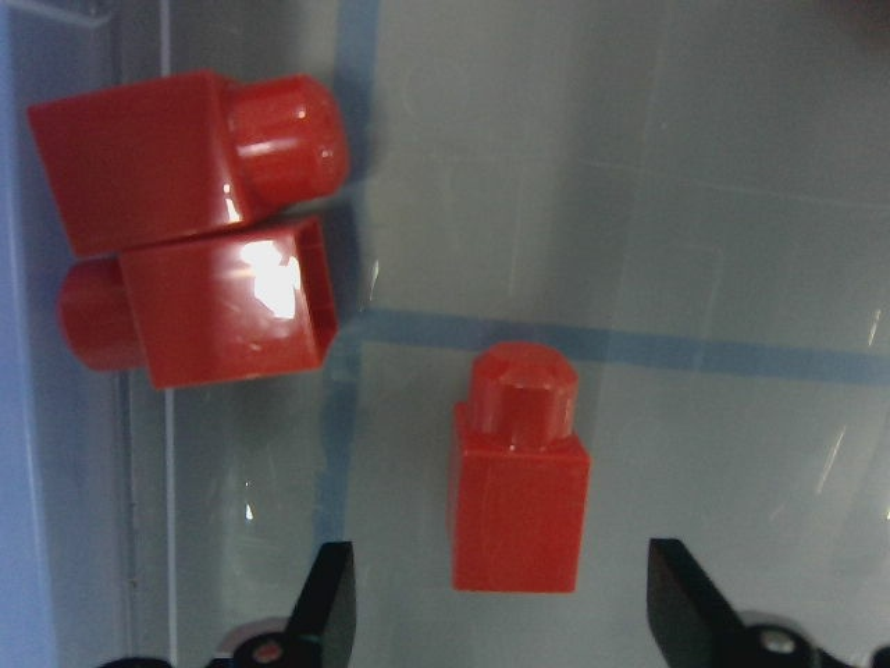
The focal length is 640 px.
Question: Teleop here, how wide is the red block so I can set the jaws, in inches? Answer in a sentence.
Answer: I'd put it at 1.2 inches.

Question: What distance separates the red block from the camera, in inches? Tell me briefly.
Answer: 5.9 inches.

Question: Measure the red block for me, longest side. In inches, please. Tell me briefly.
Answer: Estimated 2.4 inches.

